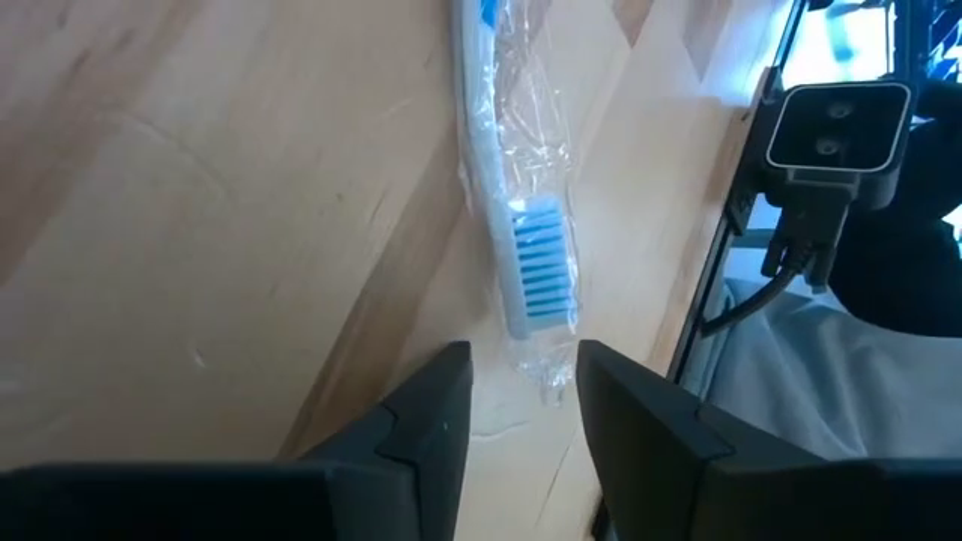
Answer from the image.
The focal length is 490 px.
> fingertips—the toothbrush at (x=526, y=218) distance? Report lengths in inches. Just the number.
1.3
